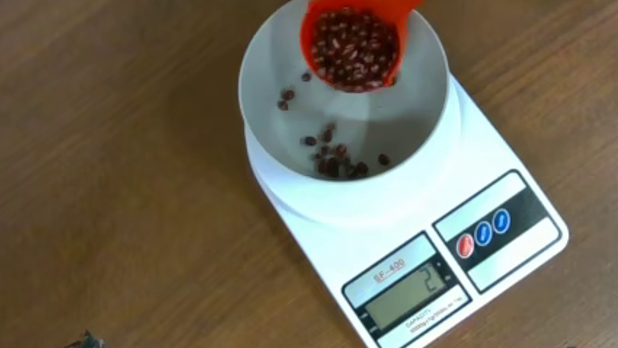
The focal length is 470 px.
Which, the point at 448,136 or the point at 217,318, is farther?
the point at 217,318

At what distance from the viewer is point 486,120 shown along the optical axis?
0.32 meters

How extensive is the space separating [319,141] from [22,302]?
25.6cm

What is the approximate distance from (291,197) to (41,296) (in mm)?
210

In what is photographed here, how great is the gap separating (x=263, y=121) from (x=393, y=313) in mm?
148

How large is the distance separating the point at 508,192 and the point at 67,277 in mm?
324

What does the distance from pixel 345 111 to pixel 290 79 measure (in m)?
0.04

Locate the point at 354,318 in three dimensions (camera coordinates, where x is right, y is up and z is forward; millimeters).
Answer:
(30, -94, 301)

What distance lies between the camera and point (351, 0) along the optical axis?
0.25 m

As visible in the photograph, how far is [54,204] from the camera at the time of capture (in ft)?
1.23

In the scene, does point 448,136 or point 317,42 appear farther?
point 448,136

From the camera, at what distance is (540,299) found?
304mm

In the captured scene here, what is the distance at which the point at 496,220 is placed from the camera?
0.30 meters

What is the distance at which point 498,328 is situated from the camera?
0.30 metres

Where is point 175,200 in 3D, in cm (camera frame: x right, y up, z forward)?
(-10.0, -2.0, 36.1)

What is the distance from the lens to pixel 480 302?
297mm

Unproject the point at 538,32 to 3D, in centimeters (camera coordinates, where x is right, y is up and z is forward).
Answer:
(17.2, 10.6, 35.0)

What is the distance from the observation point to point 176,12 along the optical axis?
0.40 metres

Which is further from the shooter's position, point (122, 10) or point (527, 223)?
point (122, 10)

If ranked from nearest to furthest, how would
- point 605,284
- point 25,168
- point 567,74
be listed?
1. point 605,284
2. point 567,74
3. point 25,168

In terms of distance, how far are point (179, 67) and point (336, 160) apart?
16.6 centimetres

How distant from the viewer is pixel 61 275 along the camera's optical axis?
0.36 meters

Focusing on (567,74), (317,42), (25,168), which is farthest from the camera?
(25,168)
